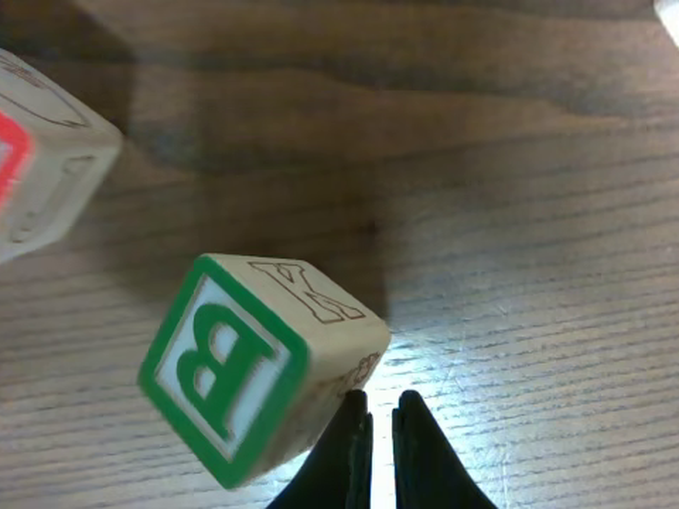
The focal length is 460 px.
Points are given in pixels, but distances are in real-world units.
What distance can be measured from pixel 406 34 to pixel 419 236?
4.4cm

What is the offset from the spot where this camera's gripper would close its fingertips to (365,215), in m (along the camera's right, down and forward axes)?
(-0.001, -0.043, 0.011)

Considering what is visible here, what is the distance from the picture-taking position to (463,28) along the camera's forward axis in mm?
96

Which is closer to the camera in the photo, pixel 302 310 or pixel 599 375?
pixel 302 310

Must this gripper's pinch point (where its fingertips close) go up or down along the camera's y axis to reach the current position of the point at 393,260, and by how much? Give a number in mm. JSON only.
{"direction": "up", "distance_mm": 32}

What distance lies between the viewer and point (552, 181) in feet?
0.34

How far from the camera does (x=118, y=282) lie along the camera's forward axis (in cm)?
11.0

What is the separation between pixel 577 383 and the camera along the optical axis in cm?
11.8

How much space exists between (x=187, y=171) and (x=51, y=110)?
0.03 metres

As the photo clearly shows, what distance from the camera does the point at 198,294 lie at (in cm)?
8.1

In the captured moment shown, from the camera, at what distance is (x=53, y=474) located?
0.12m

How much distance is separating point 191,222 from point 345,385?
0.164 ft

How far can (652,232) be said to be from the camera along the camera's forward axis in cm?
10.7

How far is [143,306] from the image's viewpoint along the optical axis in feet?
0.37

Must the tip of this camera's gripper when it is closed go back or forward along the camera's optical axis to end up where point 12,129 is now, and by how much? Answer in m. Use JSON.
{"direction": "back", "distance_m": 0.022}

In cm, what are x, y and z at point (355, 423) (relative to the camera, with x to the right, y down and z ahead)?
(0.3, 3.0, 8.1)

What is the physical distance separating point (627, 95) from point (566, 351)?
64 mm

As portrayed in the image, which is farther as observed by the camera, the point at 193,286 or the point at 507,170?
the point at 507,170

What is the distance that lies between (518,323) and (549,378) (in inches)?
0.75

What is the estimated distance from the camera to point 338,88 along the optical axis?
99mm

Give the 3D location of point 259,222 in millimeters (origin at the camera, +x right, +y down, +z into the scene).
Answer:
(-18, -7, 107)

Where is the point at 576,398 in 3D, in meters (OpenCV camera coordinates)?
(0.064, 0.039, 0.119)

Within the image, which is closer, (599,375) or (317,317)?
(317,317)

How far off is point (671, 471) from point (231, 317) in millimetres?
135

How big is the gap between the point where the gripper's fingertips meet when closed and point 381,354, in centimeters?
1.3
